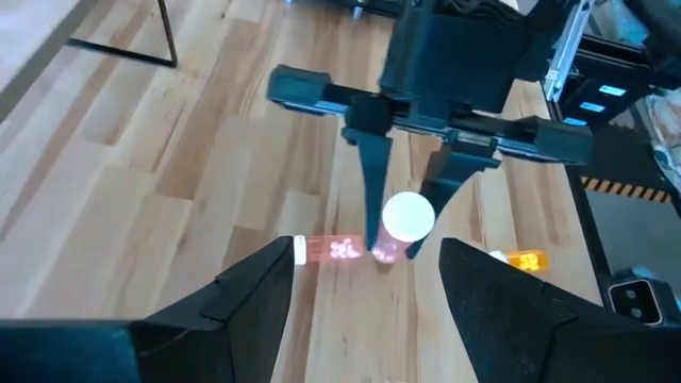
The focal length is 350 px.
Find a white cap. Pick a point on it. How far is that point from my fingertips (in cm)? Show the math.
Where the fingertips would meet: at (374, 254), depth ≈ 11.0 cm
White cap: at (408, 216), depth ≈ 18.3 cm
Forward = object depth - fingertip depth = 18.3 - 11.0 = 7.3 cm
Right of the fingertips ≈ 2.4 cm
Down from the fingertips ≈ -0.7 cm
Distance = √(forward² + right² + down²) = √(7.3² + 2.4² + (-0.7)²) = 7.7 cm
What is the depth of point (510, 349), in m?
0.071
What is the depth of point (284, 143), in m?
0.391
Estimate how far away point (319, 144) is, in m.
0.400
